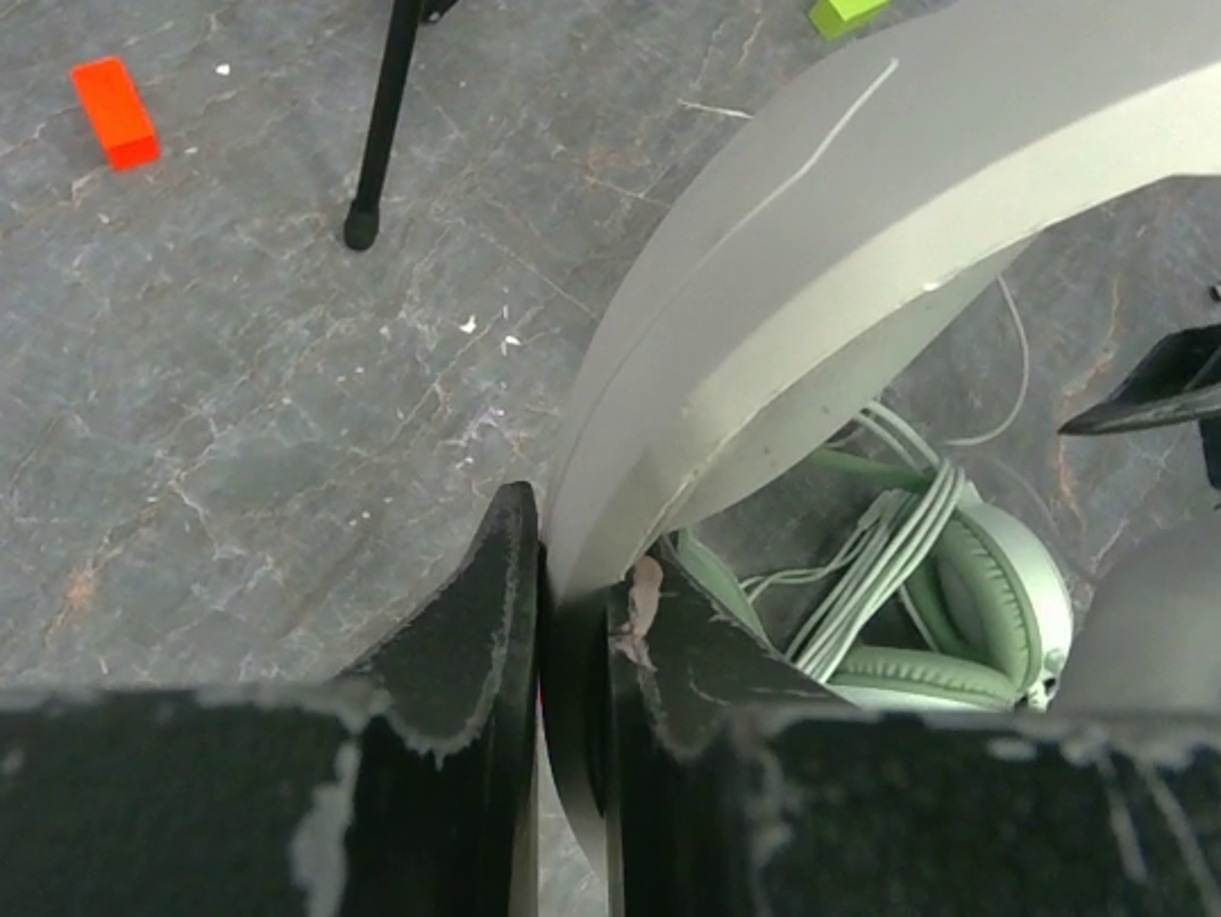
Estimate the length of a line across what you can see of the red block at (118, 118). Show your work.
Physical span ≈ 5.7 cm
Edge pixels: (93, 62), (140, 165)
Apparent span = √((140 - 93)² + (165 - 62)²) = 113 px
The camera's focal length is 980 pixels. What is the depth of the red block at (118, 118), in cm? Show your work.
Depth = focal length × physical span / apparent span = 980 × 5.7 / 113 = 49.4 cm
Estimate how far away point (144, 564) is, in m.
0.466
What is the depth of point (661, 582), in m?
0.102
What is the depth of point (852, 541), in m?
0.527
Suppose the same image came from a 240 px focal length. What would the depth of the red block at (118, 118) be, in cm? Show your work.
Depth = focal length × physical span / apparent span = 240 × 5.7 / 113 = 12.1 cm
